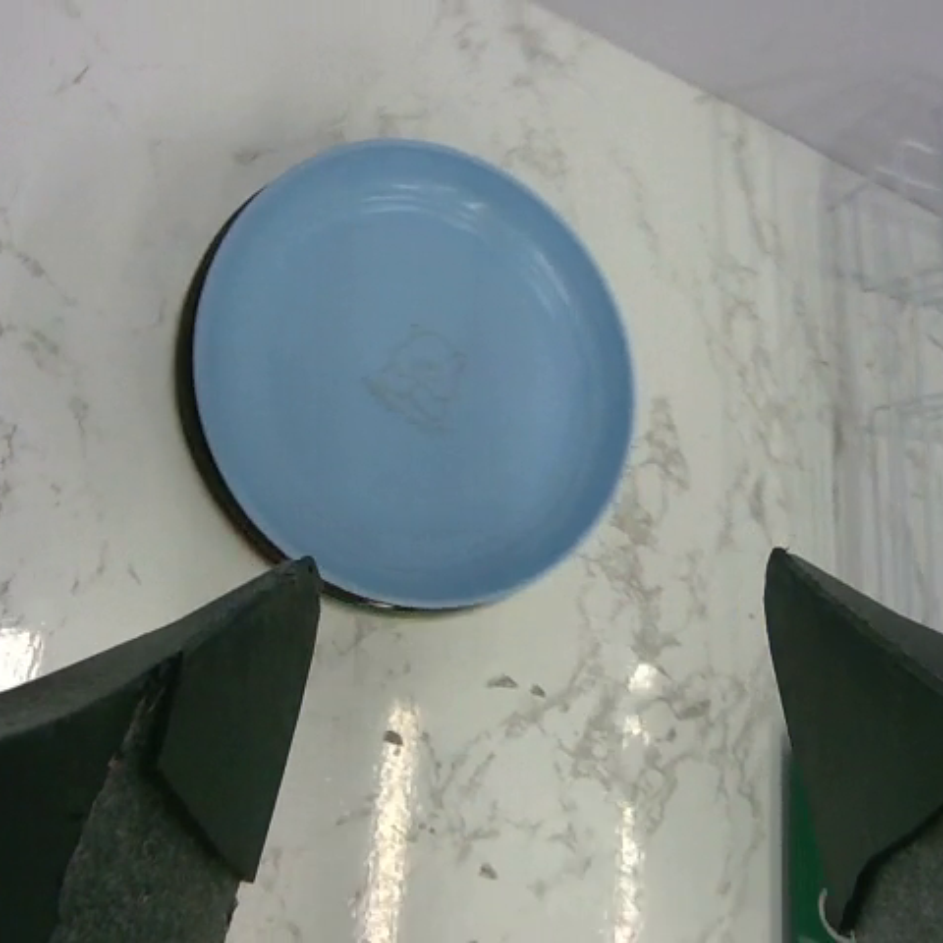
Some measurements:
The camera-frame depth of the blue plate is fourteen inches.
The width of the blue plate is eight inches.
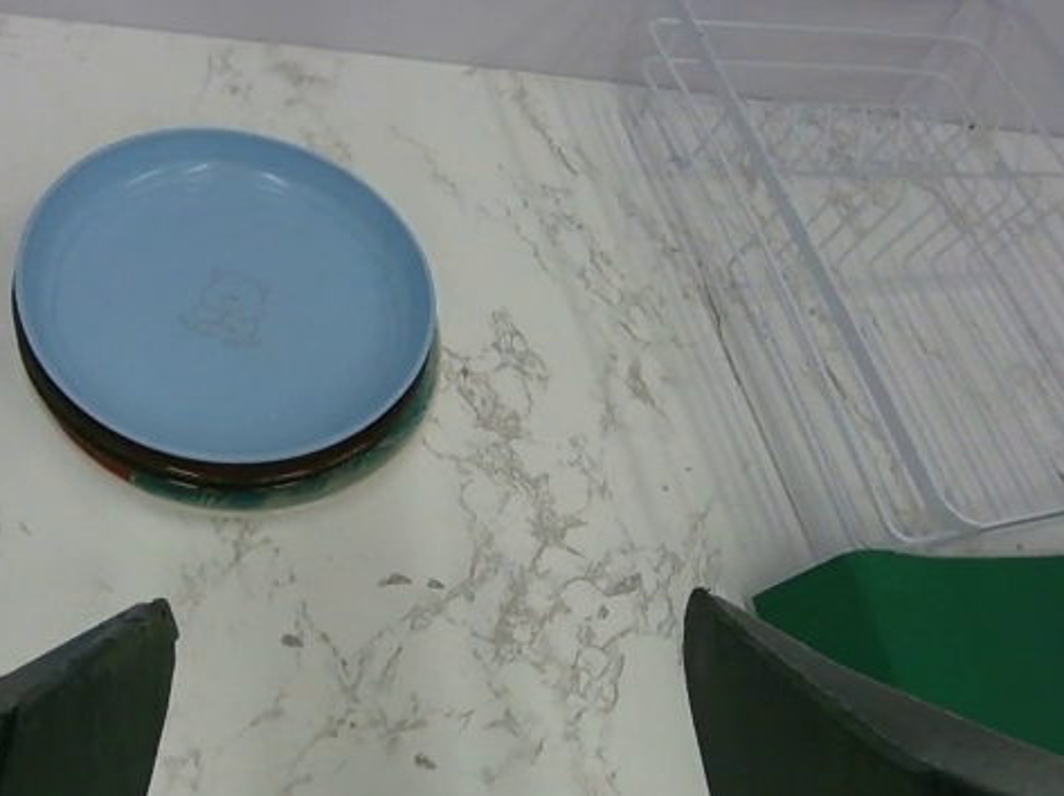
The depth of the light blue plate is eighteen inches.
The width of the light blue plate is eight inches.
